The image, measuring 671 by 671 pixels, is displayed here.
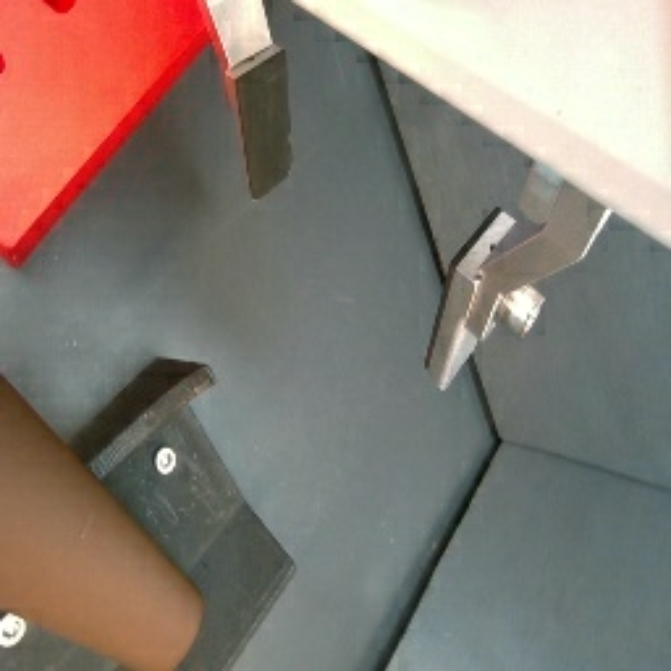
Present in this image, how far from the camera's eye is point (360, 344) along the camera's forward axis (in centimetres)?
28.9

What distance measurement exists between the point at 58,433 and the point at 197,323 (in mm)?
75

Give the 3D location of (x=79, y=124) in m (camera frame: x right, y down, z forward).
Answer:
(-0.091, -0.058, 0.148)

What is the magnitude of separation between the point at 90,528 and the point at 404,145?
271 millimetres

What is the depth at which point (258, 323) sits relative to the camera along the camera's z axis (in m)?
0.24

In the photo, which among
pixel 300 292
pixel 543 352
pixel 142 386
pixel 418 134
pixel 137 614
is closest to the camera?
pixel 137 614

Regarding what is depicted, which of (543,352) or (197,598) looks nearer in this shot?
(197,598)

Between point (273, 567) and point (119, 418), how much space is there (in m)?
0.10

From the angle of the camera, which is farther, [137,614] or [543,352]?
[543,352]

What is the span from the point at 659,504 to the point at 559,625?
5.34 inches

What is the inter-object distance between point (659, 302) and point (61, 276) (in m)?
0.40

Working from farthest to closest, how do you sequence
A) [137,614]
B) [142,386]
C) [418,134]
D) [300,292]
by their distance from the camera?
[418,134] > [300,292] > [142,386] > [137,614]

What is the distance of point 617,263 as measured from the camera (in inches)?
12.20

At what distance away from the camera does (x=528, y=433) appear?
0.37 m

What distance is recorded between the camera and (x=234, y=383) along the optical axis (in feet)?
0.77

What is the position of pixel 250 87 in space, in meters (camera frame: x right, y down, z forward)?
(-0.025, -0.060, 0.131)

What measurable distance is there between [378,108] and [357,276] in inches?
3.79

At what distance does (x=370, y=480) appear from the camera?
11.57 inches

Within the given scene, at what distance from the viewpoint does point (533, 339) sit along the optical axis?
33.9 centimetres

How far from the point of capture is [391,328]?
0.31m

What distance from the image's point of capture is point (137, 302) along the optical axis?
20.5 cm

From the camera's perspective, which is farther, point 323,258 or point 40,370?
point 323,258

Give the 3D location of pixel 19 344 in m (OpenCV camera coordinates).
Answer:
(-0.135, 0.003, 0.177)
